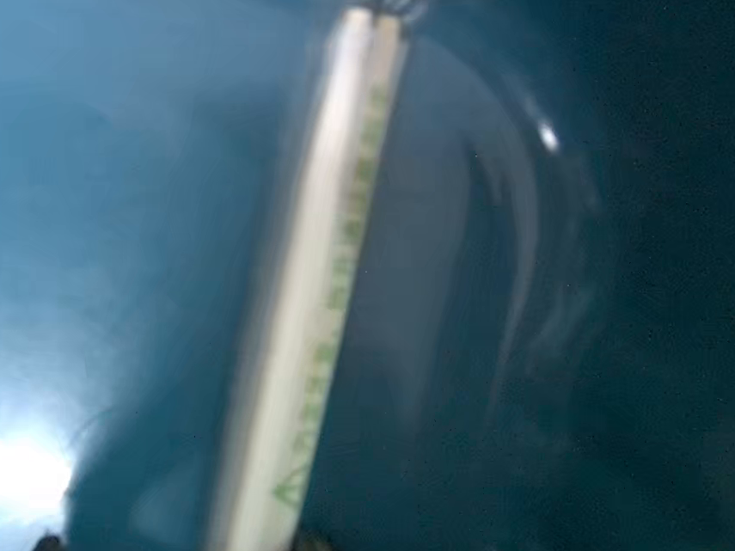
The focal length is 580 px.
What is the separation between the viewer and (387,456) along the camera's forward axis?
0.105m

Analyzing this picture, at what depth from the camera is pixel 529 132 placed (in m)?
0.102

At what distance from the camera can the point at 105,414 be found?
90mm

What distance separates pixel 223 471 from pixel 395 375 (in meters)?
0.032

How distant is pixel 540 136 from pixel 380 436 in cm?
5.1

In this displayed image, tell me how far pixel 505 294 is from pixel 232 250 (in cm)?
4.5

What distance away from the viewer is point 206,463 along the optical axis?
0.314 ft

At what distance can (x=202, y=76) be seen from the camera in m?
0.084

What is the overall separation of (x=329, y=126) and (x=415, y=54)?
17 millimetres

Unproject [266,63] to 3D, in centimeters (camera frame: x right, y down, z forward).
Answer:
(-1.5, -3.0, 8.7)

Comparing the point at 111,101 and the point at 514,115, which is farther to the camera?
the point at 514,115

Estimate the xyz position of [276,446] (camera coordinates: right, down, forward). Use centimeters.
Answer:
(-1.5, 2.6, 9.6)

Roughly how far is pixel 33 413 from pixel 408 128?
7.5cm

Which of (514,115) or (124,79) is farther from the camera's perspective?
(514,115)

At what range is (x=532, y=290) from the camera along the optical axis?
0.351 feet

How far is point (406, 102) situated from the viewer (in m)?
0.095

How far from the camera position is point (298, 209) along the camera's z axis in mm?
92

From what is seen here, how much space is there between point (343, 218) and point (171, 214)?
2.7 cm

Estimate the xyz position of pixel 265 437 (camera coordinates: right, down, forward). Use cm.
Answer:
(-1.7, 2.5, 9.5)

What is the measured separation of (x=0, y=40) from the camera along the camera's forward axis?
74mm
